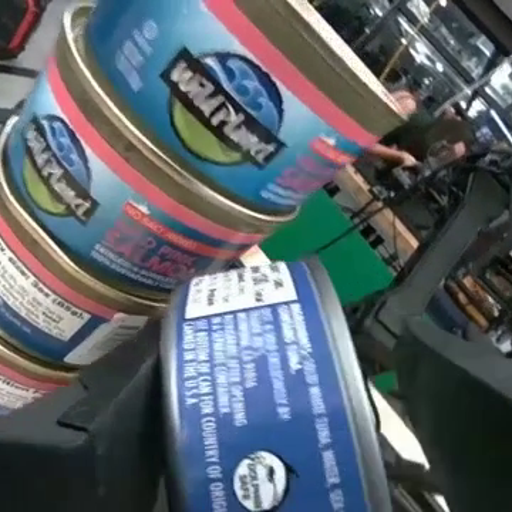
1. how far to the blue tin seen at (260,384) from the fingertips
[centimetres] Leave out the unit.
3.4
